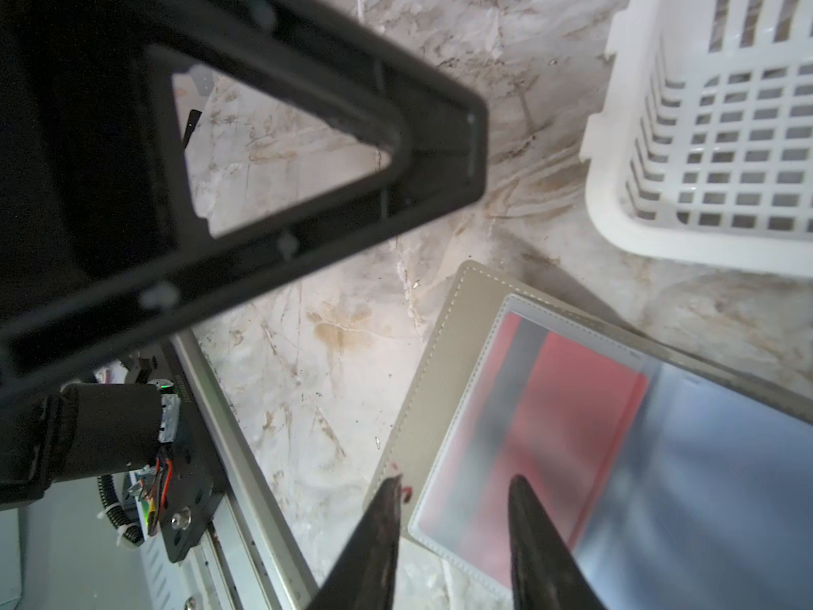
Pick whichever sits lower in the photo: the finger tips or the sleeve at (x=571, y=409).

The finger tips.

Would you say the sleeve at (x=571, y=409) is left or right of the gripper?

Right.

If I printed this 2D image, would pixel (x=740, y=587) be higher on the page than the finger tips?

No.

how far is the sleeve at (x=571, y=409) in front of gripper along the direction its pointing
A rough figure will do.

30 millimetres.

